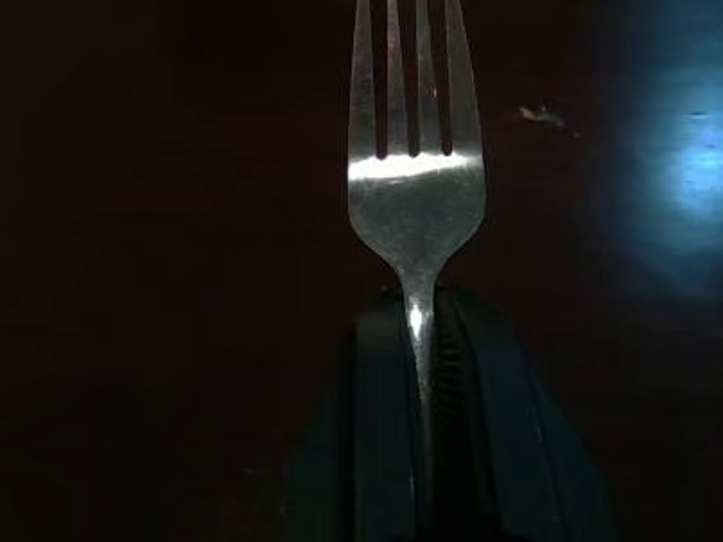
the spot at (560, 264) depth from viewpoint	0.26 meters
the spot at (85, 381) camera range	0.24 meters
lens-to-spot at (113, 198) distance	0.32 meters
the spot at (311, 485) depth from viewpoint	0.07 meters
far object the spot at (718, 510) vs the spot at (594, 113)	The spot at (594, 113)
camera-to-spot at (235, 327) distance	0.25 meters
